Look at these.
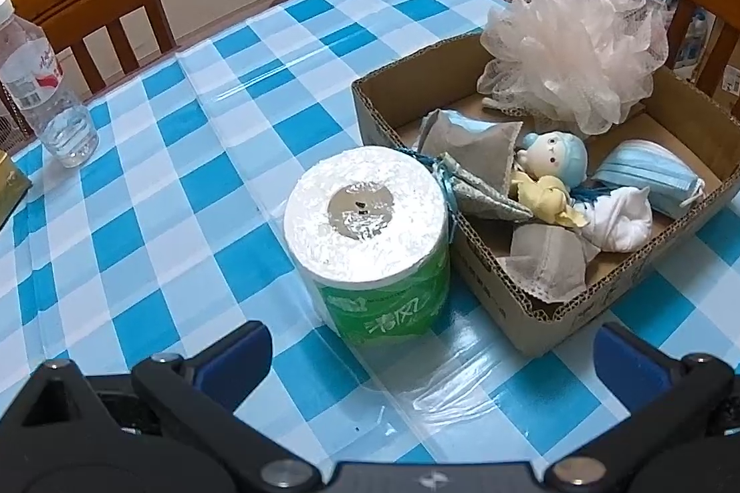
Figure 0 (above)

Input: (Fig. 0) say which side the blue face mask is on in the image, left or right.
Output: right
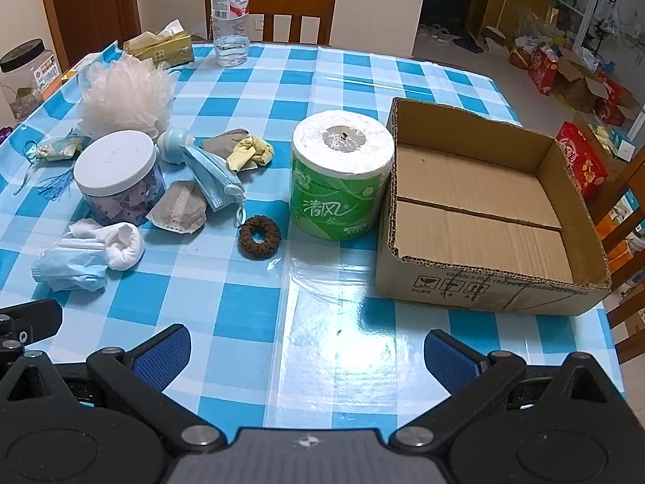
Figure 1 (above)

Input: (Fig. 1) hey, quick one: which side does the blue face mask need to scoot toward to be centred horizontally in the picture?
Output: right
